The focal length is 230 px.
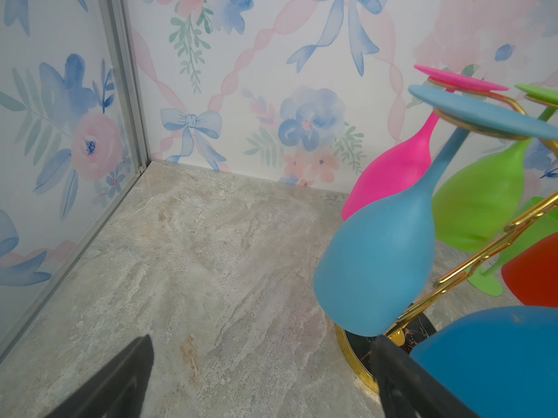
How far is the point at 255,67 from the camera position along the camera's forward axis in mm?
486

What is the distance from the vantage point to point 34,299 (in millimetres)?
324

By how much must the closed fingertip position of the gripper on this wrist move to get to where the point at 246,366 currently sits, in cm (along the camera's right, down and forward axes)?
(-3.5, 13.5, 19.9)

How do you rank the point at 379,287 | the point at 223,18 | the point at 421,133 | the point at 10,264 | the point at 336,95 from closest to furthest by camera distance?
1. the point at 379,287
2. the point at 421,133
3. the point at 10,264
4. the point at 223,18
5. the point at 336,95

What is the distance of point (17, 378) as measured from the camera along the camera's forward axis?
9.00 inches

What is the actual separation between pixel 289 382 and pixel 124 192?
496mm

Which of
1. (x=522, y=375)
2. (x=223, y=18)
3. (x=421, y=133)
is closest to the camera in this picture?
(x=522, y=375)

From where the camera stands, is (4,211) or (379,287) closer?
(379,287)

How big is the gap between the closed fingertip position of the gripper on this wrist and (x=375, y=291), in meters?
0.120

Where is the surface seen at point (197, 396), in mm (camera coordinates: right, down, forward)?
(-94, 202, 258)

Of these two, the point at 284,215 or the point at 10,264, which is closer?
the point at 10,264

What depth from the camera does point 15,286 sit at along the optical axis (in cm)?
29.4

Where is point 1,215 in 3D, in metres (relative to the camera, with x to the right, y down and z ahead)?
(-0.344, 0.007, 0.264)

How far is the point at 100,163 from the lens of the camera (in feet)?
1.459

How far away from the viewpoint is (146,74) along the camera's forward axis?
0.482 meters

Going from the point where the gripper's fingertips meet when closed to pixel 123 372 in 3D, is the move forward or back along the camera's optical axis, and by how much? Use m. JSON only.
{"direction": "back", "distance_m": 0.023}

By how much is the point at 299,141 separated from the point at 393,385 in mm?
540

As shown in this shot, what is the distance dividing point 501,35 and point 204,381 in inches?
28.61

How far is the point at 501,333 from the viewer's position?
0.472 ft

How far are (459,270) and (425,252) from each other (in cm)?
6.4

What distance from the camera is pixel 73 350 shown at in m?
0.258

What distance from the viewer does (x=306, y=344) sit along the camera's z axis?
1.082 ft

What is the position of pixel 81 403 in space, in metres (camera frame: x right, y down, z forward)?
(-0.052, 0.048, 0.057)

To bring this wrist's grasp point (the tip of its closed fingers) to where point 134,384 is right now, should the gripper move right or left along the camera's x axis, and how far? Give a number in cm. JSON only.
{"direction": "left", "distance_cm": 4.2}

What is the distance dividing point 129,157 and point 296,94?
41.6 centimetres

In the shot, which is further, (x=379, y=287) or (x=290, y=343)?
(x=290, y=343)

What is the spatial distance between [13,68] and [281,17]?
40.5cm
